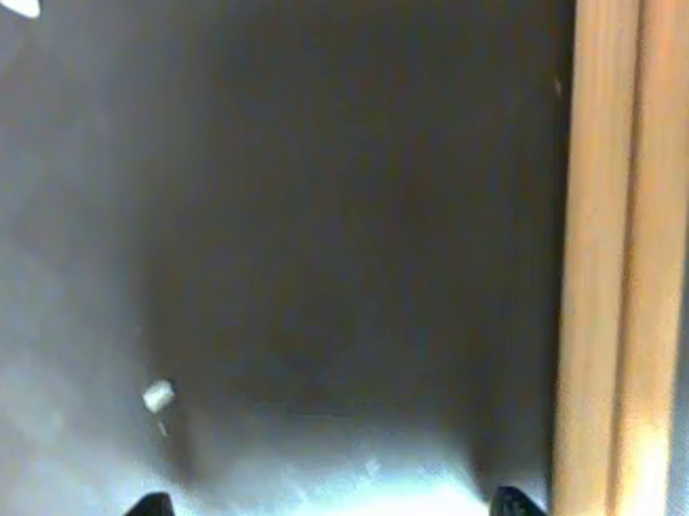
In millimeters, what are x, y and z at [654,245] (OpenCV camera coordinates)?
(40, -2, 89)

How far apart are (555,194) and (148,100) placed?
0.06 m

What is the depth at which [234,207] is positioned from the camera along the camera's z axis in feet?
0.32

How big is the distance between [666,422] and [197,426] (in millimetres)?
69

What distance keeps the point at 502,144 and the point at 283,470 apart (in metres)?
0.06

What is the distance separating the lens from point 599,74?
0.09 meters

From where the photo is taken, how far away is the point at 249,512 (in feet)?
0.35

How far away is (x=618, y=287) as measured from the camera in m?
0.09

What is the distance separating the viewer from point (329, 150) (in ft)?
0.32

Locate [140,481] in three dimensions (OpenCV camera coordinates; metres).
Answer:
(-0.033, 0.036, 0.107)

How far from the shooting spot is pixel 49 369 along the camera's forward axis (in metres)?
0.10

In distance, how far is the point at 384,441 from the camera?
0.10 metres

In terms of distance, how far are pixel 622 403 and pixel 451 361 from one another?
0.02 metres

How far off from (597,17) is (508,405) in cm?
5.4

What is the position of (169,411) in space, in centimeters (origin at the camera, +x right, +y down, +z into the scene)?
(-2.7, 2.4, 10.5)

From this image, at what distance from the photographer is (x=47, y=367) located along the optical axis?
0.10 m

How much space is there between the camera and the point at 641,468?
9.5cm

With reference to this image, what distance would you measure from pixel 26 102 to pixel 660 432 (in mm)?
101
